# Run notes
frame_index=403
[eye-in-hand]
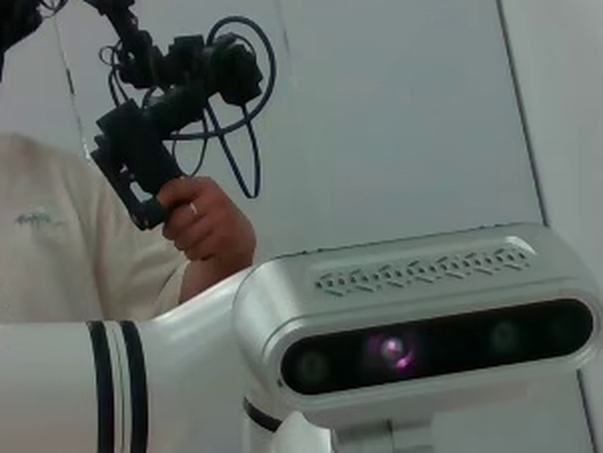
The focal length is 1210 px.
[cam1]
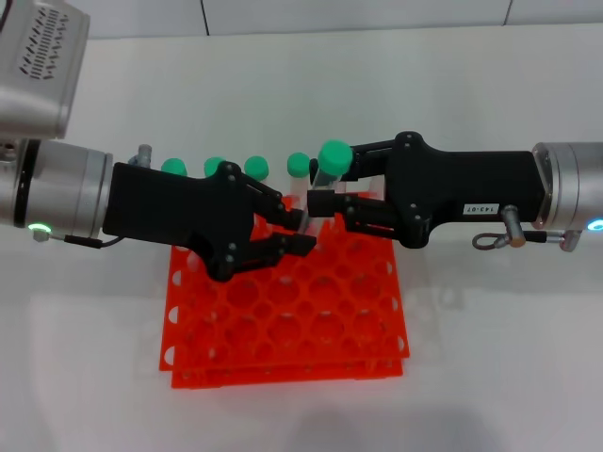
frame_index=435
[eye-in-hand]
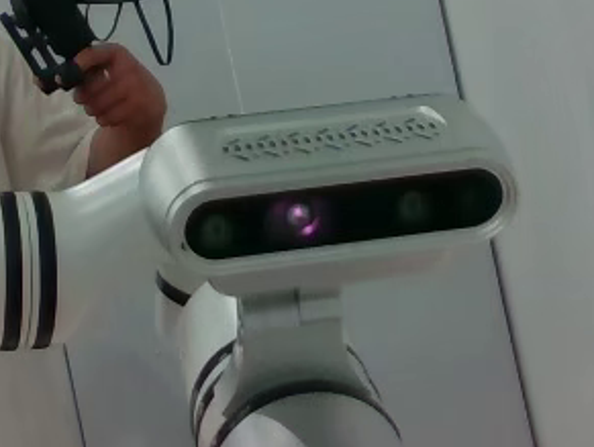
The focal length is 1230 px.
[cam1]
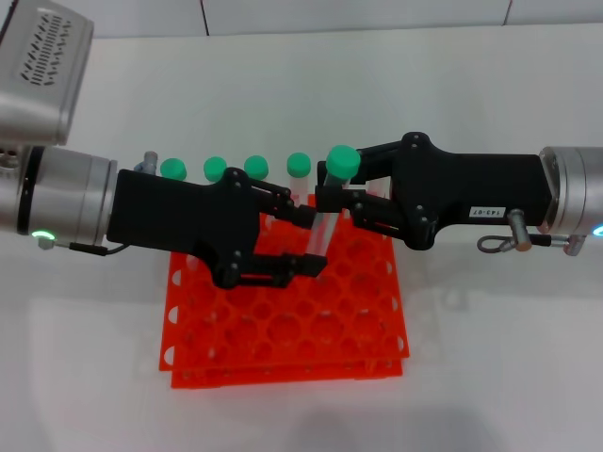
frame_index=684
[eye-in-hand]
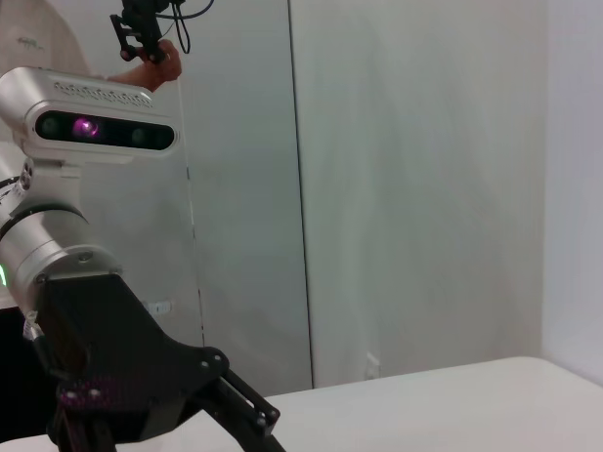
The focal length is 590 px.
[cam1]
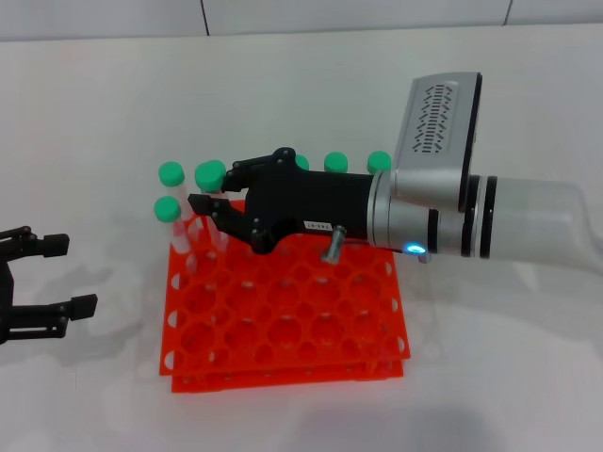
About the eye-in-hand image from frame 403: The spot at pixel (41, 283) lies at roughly 1.32 m from the camera.
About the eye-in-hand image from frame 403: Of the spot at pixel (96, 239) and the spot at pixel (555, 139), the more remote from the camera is the spot at pixel (555, 139).
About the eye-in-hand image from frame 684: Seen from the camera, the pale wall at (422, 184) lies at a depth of 1.10 m.
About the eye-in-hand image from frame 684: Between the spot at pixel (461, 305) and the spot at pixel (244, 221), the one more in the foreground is the spot at pixel (461, 305).
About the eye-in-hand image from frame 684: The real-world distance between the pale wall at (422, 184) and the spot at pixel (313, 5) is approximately 0.58 m.
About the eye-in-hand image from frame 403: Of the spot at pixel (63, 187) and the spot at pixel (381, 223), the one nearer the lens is the spot at pixel (63, 187).
